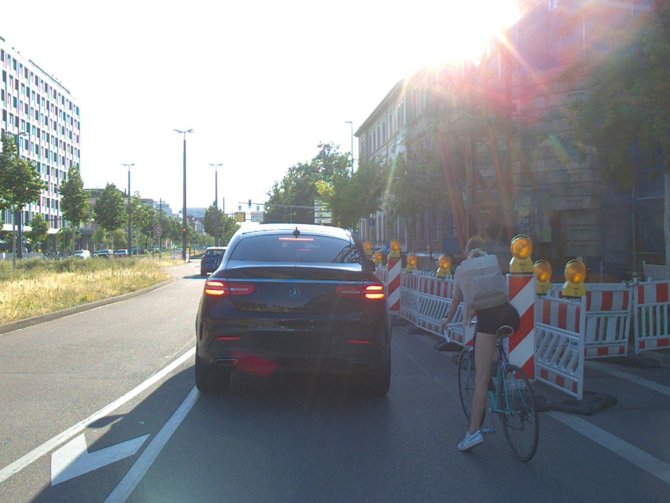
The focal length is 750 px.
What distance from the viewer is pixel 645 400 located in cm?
794

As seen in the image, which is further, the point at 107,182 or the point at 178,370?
the point at 107,182

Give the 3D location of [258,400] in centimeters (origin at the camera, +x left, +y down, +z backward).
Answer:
(70, 130, -691)

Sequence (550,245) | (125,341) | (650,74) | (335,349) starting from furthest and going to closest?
(550,245) → (650,74) → (125,341) → (335,349)

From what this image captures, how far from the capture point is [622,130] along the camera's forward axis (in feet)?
41.3

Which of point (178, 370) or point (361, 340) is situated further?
point (178, 370)

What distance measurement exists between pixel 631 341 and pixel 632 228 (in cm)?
664

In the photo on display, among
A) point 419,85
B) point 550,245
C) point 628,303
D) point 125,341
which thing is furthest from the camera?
point 419,85

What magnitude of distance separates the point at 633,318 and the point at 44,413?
7.75 metres

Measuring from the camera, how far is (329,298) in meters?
7.01

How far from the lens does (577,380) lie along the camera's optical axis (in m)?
9.07

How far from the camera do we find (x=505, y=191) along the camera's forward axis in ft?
49.5

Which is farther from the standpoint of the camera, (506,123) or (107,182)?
(107,182)

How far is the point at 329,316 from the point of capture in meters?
7.01

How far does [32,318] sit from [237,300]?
329 inches

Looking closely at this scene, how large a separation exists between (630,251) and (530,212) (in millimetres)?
7545

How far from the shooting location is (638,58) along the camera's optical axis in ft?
38.3

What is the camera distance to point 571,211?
1664 cm

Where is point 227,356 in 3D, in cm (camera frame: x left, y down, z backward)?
(101, 94, -702)

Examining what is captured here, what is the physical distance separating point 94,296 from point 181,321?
16.1ft

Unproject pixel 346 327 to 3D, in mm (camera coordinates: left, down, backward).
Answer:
(-104, 669, -6957)

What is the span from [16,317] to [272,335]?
8293 mm

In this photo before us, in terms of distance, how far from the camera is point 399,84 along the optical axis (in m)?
51.5
